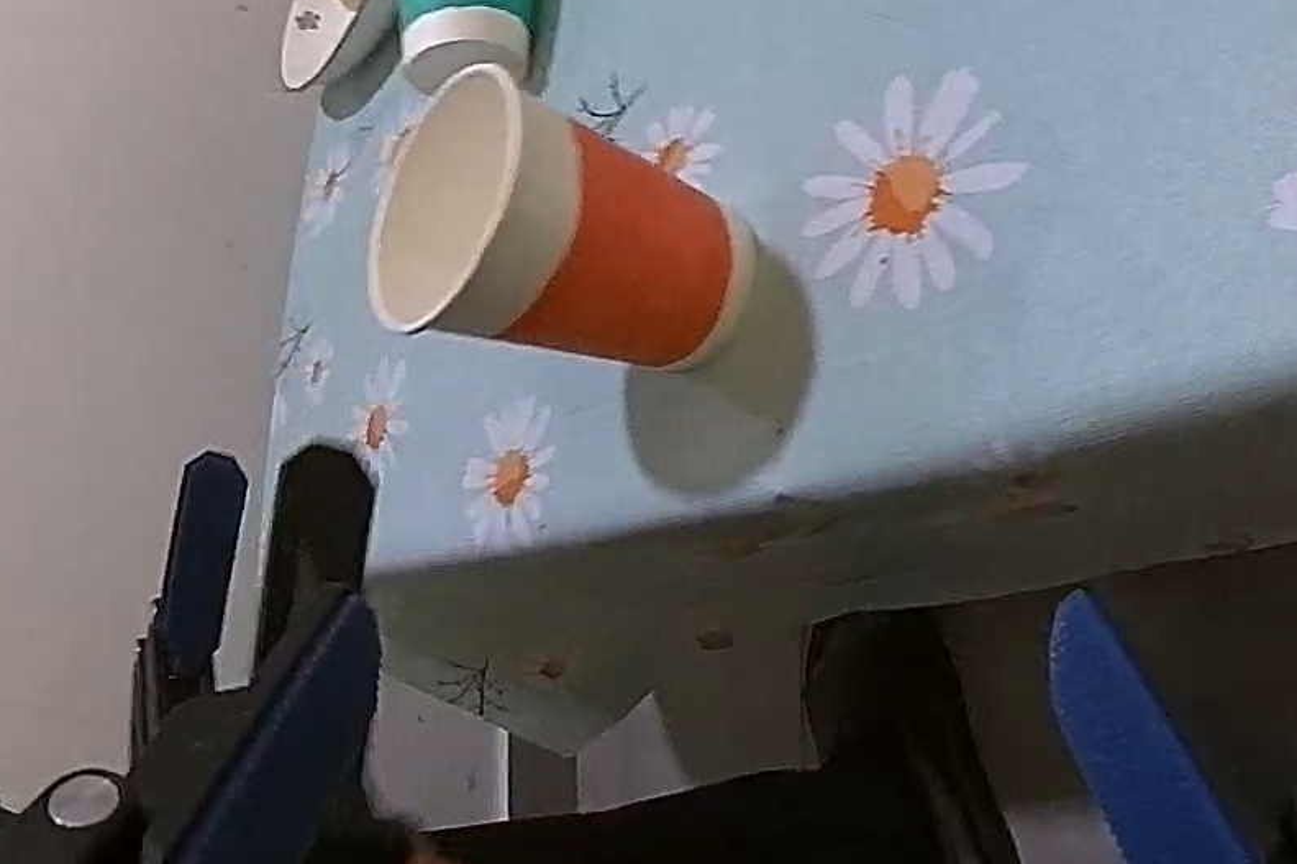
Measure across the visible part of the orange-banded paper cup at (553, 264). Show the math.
Physical span: about 10.6 cm
Edge pixels: (393, 168), (707, 357)
Apparent span = sqrt((707 - 393)^2 + (357 - 168)^2) = 366 px
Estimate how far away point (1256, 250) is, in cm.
18.2
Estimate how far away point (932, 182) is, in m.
0.25
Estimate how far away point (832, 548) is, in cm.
32.6
